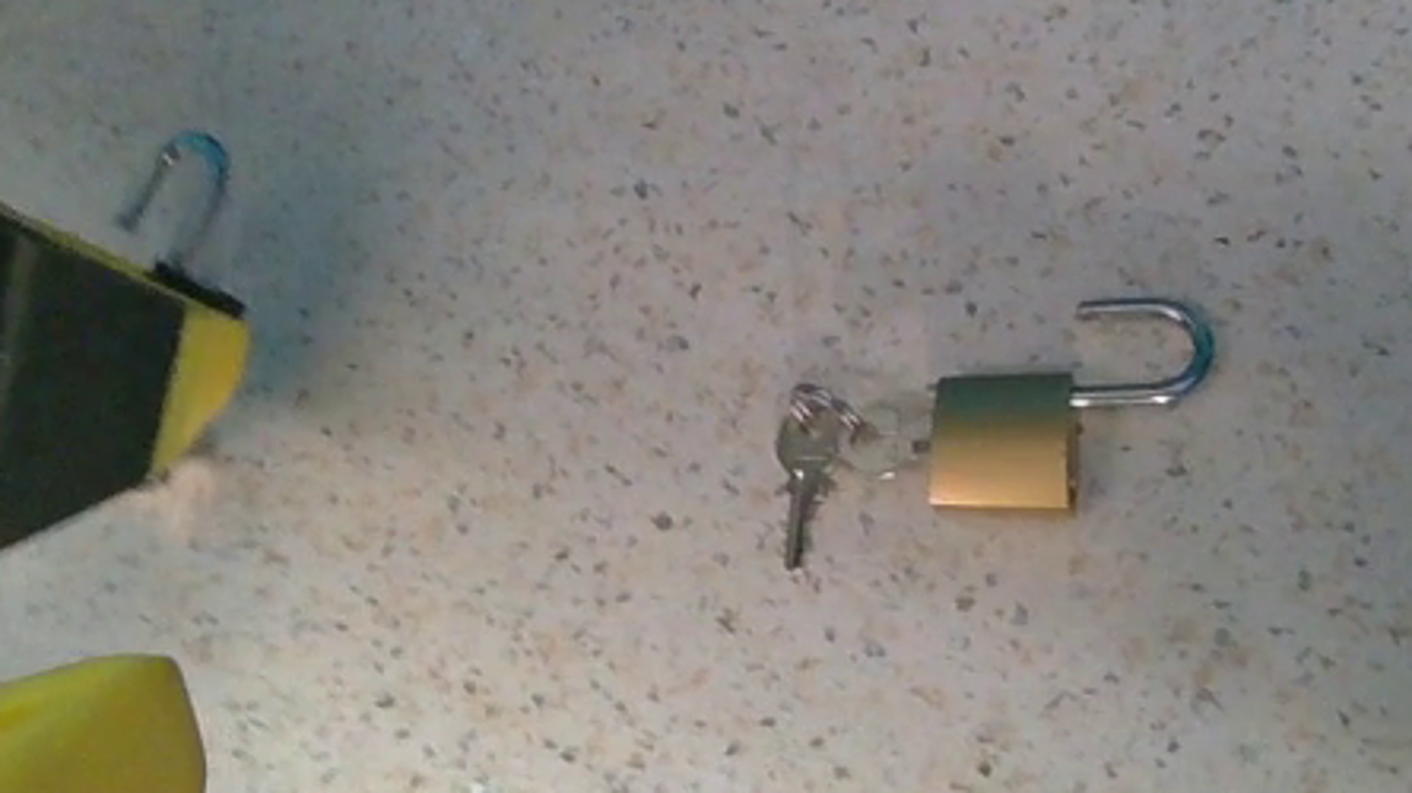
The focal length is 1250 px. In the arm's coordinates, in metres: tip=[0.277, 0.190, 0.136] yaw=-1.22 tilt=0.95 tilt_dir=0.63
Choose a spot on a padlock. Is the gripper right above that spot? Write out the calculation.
Padlock: pixel (1004, 432)
Spot straight below the gripper: (1097, 779)
Error right in the image ≈ -0.009 m
Error up in the image ≈ 0.055 m
Image right, in the arm's axes = (cos(yaw), sin(yaw)) = (cos(-1.22), sin(-1.22)) = (0.344, -0.939)
Image up, in the arm's axes = (-sin(yaw), cos(yaw)) = (0.939, 0.344)
Move = error right * image right + error up * image up = -0.009 * (0.344, -0.939) + 0.055 * (0.939, 0.344) = (0.049, 0.027) m
New position = tip + move = (0.277, 0.190) + (0.049, 0.027) = (0.326, 0.217) m
Distance to move = sqrt(0.049^2 + 0.027^2) = 0.056 m
Lined up (within 0.02 m)? 0.056 >= 0.02, so no
